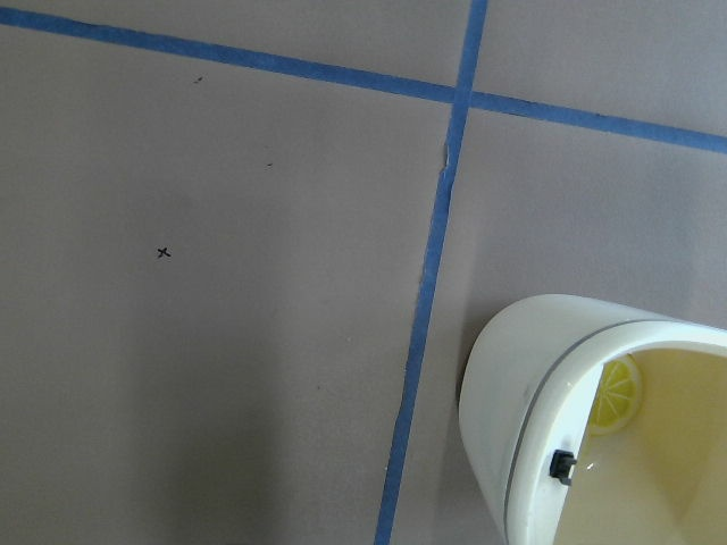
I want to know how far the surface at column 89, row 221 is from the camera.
It's roughly 32.0 cm from the lens.
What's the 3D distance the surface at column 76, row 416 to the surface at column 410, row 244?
Approximately 23.8 cm.
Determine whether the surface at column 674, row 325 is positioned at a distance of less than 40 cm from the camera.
yep
